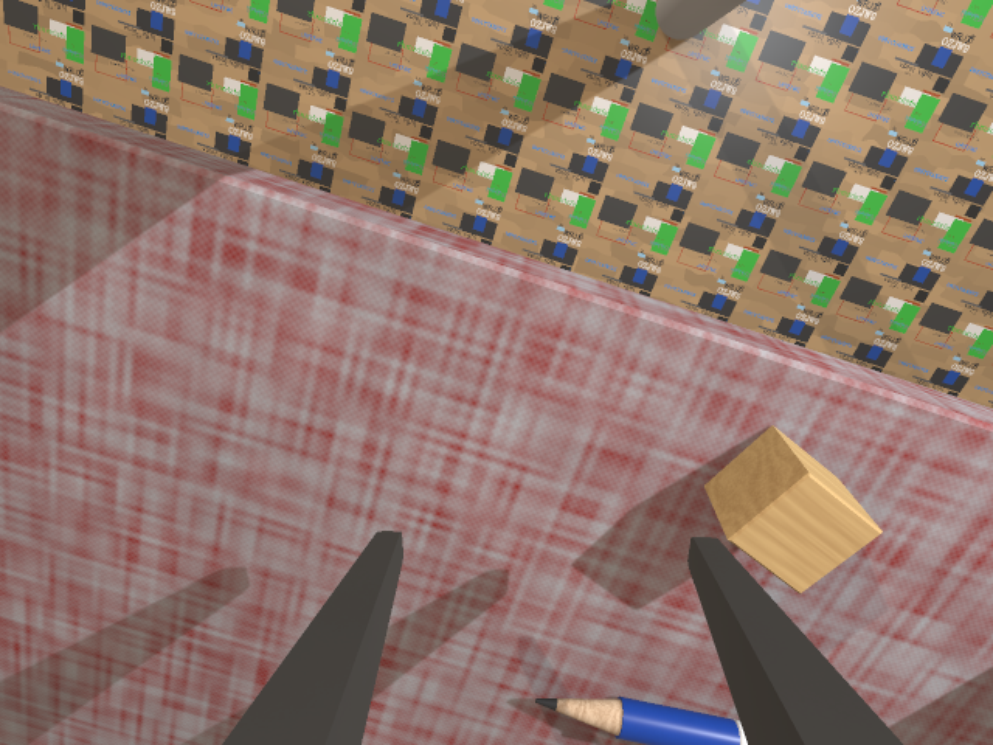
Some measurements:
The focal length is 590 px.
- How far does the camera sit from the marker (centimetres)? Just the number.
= 24.3
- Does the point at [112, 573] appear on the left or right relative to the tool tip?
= left
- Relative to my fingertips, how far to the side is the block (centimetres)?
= right by 7.4
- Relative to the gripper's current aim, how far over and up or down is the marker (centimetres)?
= right by 4.8 and down by 11.0
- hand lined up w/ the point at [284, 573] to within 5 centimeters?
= no
